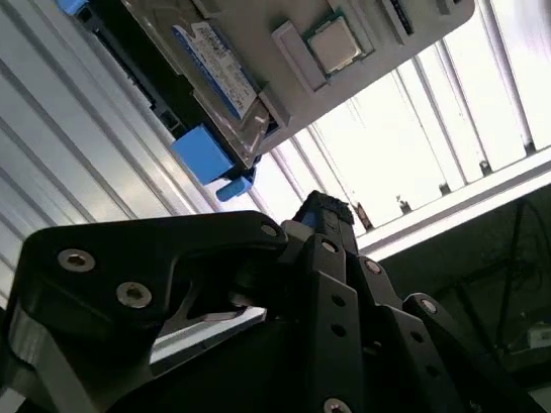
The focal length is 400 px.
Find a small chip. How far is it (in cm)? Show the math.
Position in the image: (334, 44)
Edges: (323, 27), (346, 65)
Size in pixels = √((346 − 323)² + (65 − 27)²) = 44 px
Actual size ≈ 3.2 cm
Depth = focal length × actual size / size in pixels = 400 × 3.2 / 44 = 29.1 cm
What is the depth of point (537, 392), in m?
1.71
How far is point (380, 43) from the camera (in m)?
0.31
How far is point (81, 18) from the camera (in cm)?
17.6
